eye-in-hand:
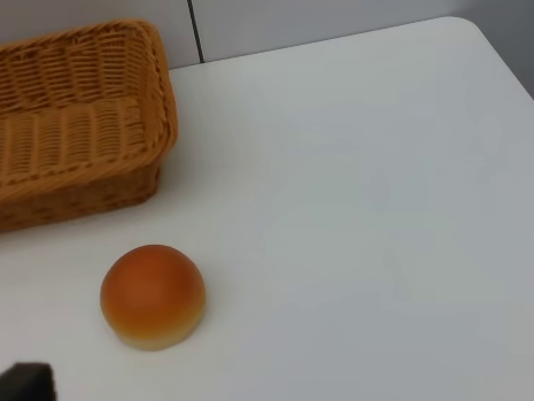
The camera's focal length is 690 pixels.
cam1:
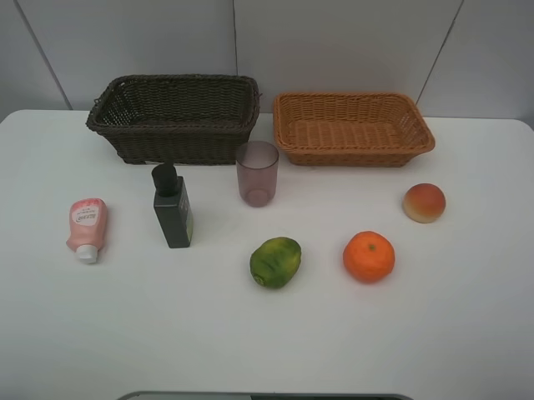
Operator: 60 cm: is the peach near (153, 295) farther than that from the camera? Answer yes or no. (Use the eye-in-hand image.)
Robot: no
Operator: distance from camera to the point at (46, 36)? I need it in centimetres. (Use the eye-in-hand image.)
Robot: ~64.1 cm
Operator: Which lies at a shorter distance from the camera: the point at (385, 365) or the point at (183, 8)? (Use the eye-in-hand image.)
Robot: the point at (385, 365)
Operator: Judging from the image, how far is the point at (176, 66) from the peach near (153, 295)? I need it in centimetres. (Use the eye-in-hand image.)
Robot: ~34.1 cm
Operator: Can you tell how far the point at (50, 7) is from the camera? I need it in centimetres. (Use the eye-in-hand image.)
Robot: ~64.0 cm
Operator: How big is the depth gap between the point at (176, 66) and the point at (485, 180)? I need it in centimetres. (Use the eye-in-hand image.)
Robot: ~16.7 cm
